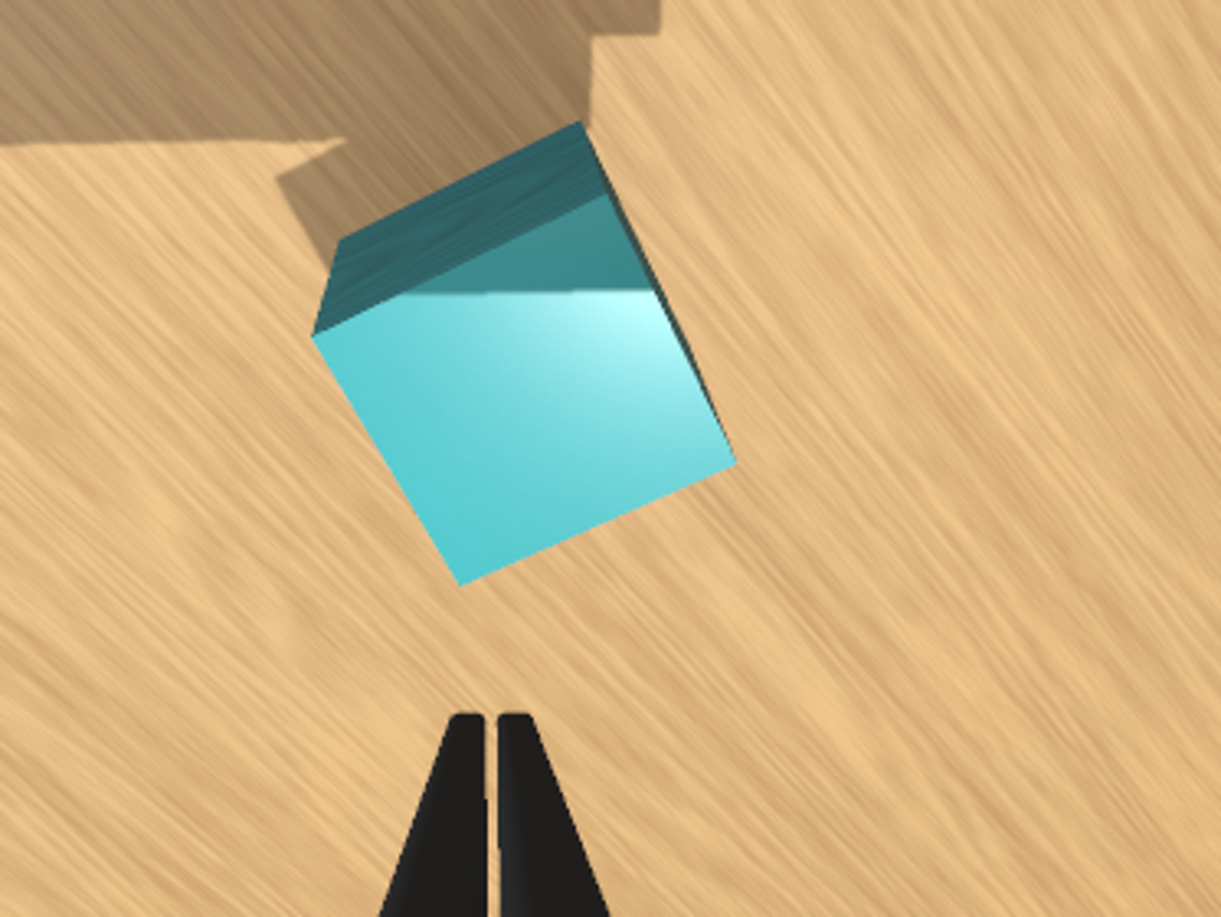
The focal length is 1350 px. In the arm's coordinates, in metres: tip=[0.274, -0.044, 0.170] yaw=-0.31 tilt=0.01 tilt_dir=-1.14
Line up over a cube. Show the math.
Cube: pixel (518, 358)
Where the gripper would land: (482, 386)
Gap right in the image ≈ 0.005 m
Gap up in the image ≈ 0.005 m
Image right, in the arm's axes = (cos(yaw), sin(yaw)) = (cos(-0.31), sin(-0.31)) = (0.952, -0.305)
Image up, in the arm's axes = (-sin(yaw), cos(yaw)) = (0.305, 0.952)
Move = gap right × image right + gap up × image up = 0.005 × (0.952, -0.305) + 0.005 × (0.305, 0.952) = (0.006, 0.003) m
Goal = tip + move = (0.274, -0.044) + (0.006, 0.003) = (0.280, -0.041) m
Distance to move = √(0.006² + 0.003²) = 0.007 m
Already lined up (within 0.02 m)? 0.007 < 0.02, so yes
